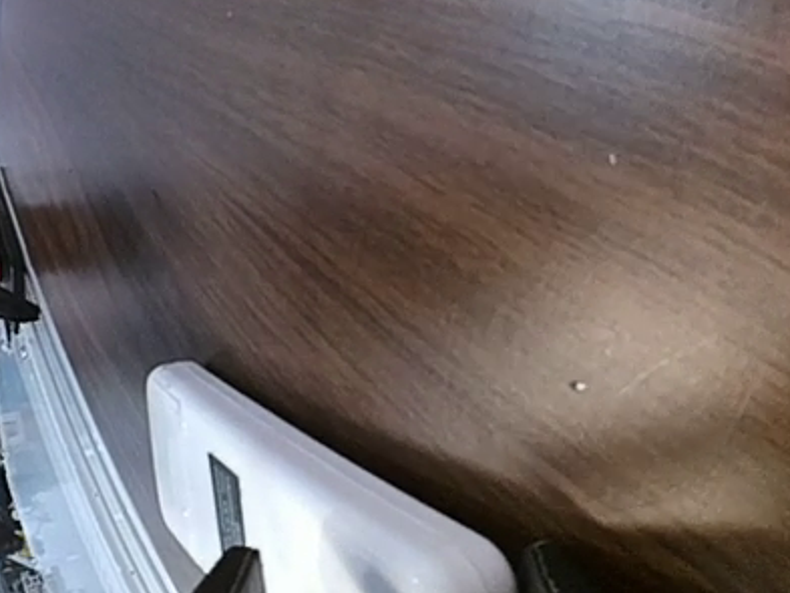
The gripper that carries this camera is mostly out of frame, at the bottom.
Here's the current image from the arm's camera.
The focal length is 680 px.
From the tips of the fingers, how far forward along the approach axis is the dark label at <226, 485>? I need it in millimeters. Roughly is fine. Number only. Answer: 41
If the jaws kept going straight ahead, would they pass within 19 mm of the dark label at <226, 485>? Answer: no
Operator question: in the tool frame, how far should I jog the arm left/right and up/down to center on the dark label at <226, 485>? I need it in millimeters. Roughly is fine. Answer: 36 left, 23 down
